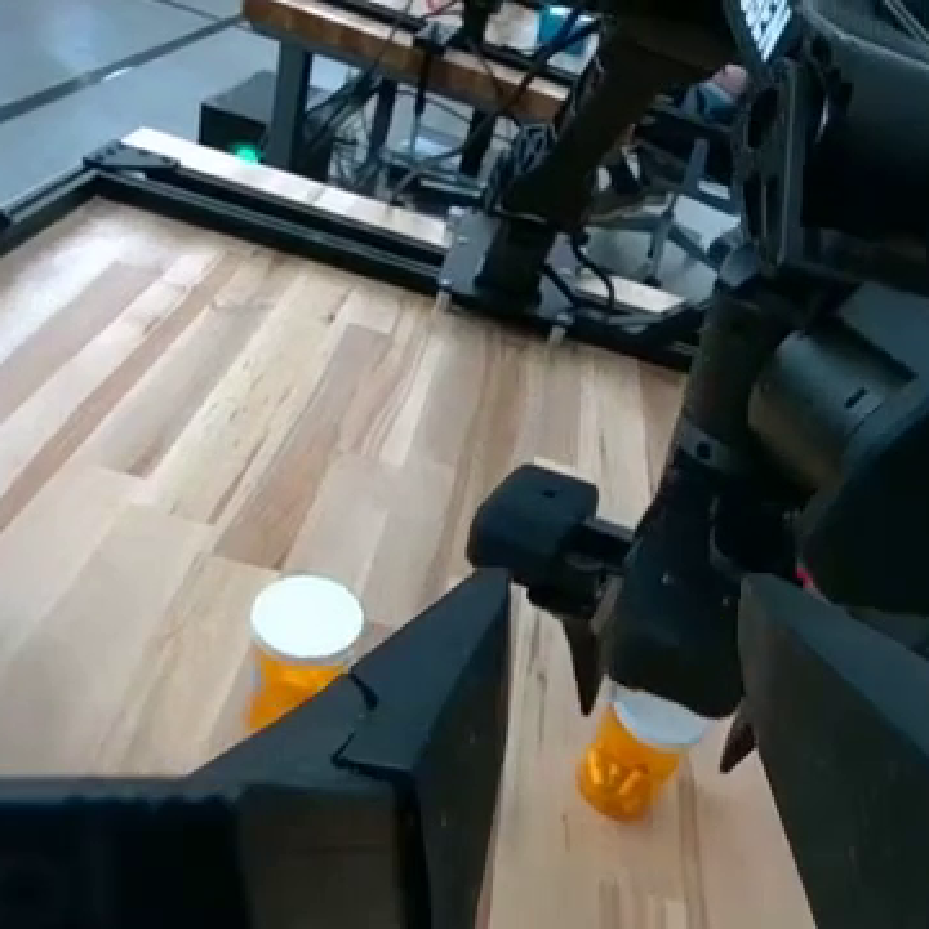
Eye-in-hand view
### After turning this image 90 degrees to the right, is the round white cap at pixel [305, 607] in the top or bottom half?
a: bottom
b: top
b

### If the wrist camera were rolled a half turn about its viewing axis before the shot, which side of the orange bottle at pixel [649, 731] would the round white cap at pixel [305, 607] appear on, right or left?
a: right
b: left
a

